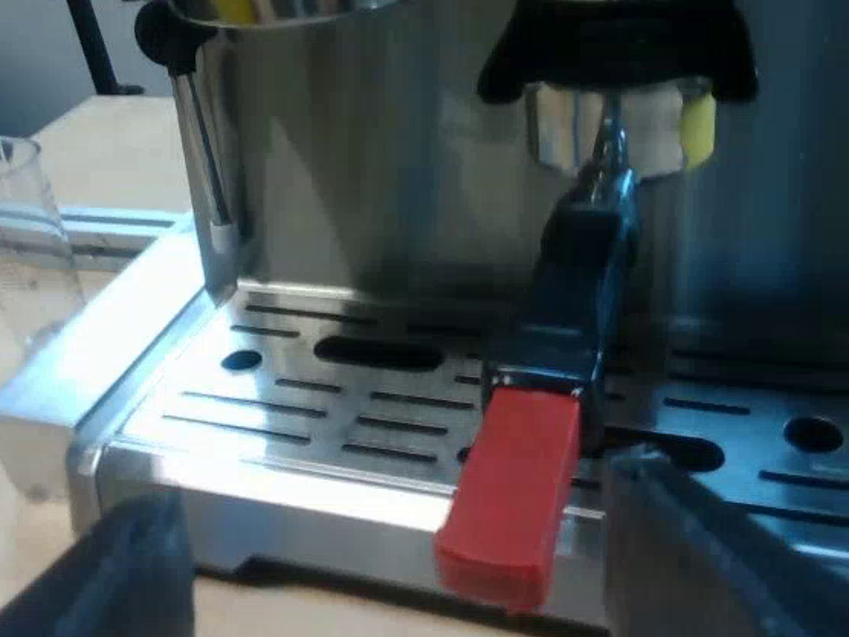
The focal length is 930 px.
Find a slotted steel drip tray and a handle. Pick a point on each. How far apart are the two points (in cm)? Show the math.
Slotted steel drip tray: pixel (327, 387), depth ≈ 37.7 cm
Handle: pixel (498, 536), depth ≈ 17.8 cm
Difference in the image plane ≈ 4.5 cm
Depth difference = 37.7 − 17.8 = 19.9 cm
Distance = √(difference in the image plane² + depth difference²) = √(4.5² + 19.9²) = 20.4 cm
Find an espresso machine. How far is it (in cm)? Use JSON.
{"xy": [515, 234], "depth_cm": 38.5}
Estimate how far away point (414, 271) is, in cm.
41.3
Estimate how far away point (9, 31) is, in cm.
127.2
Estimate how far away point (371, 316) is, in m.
0.415
